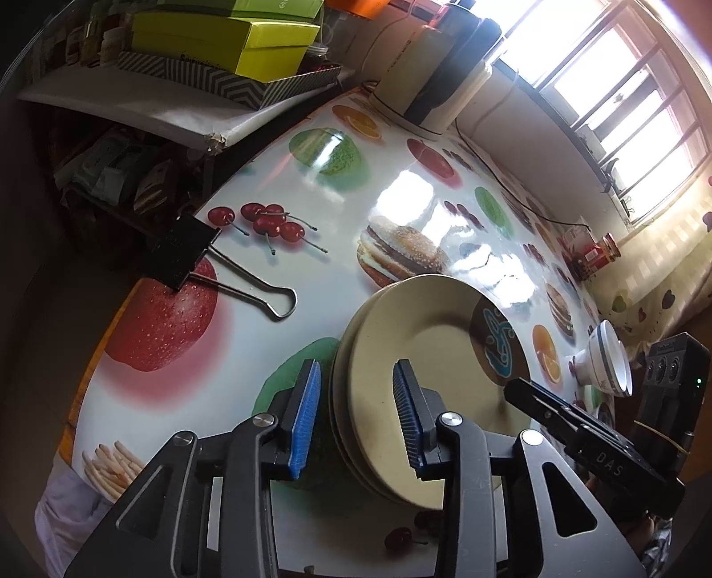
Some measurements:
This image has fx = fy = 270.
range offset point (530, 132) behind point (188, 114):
27.8 cm
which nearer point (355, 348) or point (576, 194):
Point (355, 348)
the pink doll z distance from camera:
No pink doll in view
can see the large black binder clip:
Yes
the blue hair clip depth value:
No blue hair clip visible
